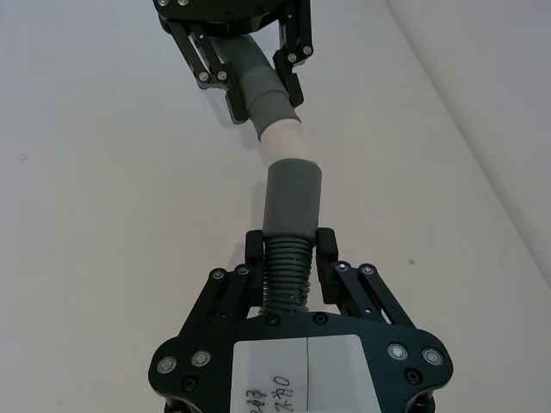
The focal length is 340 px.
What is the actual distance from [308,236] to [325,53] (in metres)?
0.319

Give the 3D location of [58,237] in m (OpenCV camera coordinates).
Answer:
(-0.158, 0.023, 0.242)

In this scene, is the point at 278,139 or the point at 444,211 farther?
the point at 444,211

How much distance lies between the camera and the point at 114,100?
0.992ft

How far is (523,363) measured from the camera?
292 mm

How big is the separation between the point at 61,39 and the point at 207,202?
225mm

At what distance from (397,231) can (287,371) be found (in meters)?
0.252

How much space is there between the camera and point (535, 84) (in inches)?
15.05

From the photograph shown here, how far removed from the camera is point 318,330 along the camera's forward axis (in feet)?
0.368

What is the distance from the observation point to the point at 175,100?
1.028 ft

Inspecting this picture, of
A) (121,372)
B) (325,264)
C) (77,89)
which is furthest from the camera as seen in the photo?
(77,89)

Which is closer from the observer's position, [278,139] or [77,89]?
[278,139]

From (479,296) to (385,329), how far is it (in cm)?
25.2

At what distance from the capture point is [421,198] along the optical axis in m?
0.342

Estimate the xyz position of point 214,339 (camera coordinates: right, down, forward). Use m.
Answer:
(-0.020, 0.043, 0.110)

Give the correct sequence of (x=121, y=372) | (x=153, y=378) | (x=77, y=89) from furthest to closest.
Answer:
(x=77, y=89), (x=121, y=372), (x=153, y=378)

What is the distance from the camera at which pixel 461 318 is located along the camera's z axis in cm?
29.9

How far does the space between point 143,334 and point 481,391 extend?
0.888 ft

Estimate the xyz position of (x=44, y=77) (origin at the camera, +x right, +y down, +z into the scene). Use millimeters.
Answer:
(-210, -116, 301)

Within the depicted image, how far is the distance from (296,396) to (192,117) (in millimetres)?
268

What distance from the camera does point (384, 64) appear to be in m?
0.418

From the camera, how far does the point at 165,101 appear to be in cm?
31.2

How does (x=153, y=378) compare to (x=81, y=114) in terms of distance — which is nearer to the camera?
(x=153, y=378)
